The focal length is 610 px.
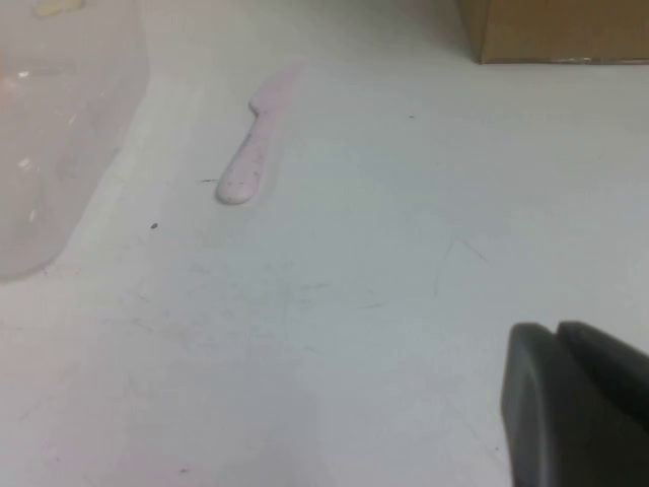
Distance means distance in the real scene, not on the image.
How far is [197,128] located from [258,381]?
0.207 meters

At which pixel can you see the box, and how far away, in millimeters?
(50, 151), 382 millimeters

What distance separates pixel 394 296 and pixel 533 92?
0.213 m

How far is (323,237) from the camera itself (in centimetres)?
32.1

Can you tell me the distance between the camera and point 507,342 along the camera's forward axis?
26.7cm

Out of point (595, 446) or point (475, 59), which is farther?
point (475, 59)

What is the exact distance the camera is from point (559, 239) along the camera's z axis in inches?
12.30

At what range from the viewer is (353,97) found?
0.424 meters

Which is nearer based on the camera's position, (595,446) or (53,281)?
(595,446)

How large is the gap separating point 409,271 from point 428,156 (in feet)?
0.323

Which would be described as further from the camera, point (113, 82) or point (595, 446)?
point (113, 82)

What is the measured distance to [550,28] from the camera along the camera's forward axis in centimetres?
42.7

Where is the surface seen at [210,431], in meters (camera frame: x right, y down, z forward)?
(-0.041, 0.071, 0.241)

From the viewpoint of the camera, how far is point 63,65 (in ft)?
1.504

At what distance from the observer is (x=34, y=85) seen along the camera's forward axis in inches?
17.28

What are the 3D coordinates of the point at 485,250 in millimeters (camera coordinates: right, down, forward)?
(85, 0, 310)

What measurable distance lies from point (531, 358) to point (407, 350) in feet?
0.563

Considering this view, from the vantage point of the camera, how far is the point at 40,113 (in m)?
0.414
